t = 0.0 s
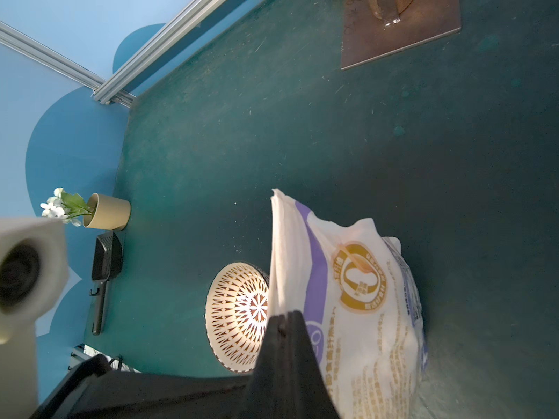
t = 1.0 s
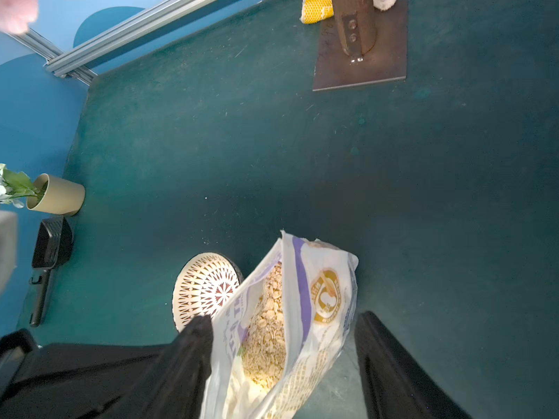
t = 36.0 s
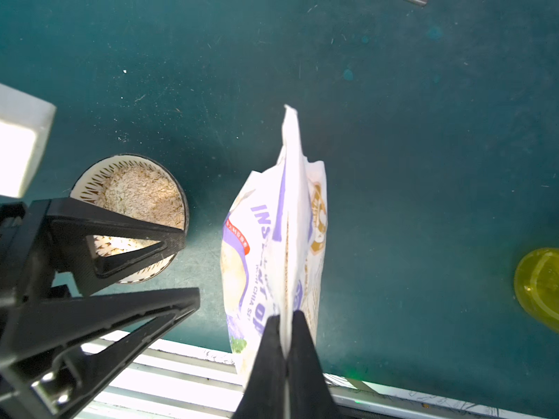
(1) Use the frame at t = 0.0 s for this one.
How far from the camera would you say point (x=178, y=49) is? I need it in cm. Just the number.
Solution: 59.5
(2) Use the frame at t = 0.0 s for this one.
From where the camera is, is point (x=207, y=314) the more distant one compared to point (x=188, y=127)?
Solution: No.
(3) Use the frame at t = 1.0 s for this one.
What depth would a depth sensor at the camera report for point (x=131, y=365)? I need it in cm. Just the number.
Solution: 10.8
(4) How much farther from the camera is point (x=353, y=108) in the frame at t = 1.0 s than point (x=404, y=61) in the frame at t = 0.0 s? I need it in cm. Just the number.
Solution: 7.0
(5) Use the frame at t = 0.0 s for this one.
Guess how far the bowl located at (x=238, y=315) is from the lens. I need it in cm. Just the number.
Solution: 32.8
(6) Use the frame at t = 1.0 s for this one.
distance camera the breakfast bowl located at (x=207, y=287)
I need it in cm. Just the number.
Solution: 36.6
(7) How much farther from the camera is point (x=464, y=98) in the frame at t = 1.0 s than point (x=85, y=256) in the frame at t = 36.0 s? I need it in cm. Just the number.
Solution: 14.8
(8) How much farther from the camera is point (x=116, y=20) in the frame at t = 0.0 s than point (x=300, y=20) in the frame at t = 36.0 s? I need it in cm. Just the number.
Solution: 29.2
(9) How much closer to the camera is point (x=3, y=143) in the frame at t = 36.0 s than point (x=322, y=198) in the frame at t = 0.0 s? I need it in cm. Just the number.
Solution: 22.8
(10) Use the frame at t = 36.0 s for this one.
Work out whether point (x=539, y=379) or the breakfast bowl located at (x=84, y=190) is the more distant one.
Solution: point (x=539, y=379)
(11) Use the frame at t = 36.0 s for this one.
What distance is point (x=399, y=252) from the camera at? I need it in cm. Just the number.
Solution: 28.8
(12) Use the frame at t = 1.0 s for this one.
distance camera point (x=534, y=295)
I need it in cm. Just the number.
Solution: 24.2
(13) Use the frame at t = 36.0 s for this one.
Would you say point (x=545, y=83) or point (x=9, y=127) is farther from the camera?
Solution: point (x=545, y=83)
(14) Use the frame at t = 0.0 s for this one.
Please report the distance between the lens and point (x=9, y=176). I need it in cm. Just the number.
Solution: 57.4
